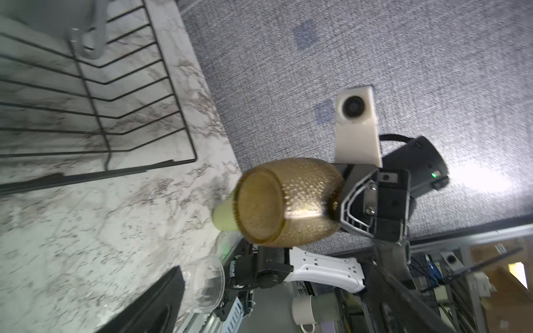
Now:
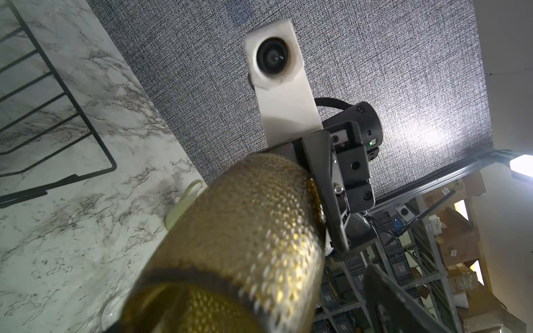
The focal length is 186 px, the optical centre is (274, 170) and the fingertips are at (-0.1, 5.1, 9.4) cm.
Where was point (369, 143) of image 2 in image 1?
[431, 174]
